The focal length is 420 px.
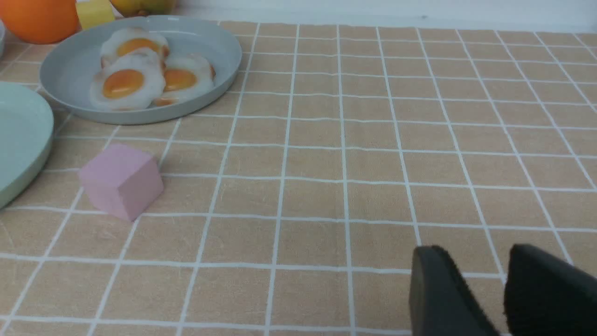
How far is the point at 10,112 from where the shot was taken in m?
0.368

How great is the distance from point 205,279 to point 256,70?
0.253 meters

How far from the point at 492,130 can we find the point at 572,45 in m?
0.232

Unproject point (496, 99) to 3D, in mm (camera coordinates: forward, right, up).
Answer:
(416, 185, 75)

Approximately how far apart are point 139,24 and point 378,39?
0.273 meters

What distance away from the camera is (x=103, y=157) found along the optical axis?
0.287 meters

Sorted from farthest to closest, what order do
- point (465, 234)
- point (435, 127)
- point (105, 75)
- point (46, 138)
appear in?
point (105, 75), point (435, 127), point (46, 138), point (465, 234)

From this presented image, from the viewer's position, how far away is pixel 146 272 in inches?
10.35

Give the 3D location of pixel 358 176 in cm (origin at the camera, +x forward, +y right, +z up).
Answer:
(33.2, 4.0, -0.1)

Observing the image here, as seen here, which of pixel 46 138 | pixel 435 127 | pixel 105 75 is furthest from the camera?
pixel 105 75

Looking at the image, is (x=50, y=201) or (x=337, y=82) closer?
(x=50, y=201)

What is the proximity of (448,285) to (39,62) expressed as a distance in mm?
487

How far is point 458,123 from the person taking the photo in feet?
1.265

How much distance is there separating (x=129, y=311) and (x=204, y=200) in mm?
91

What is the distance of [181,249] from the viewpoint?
0.904 feet

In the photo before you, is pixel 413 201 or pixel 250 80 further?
pixel 250 80

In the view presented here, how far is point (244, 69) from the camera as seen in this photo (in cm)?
44.5

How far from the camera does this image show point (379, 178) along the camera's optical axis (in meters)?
0.330

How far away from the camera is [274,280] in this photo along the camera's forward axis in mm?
261

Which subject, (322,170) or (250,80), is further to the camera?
(250,80)

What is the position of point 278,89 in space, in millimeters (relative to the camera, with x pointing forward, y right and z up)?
(418, -28, 85)

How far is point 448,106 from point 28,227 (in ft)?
1.176

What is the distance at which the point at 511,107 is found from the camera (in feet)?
1.336
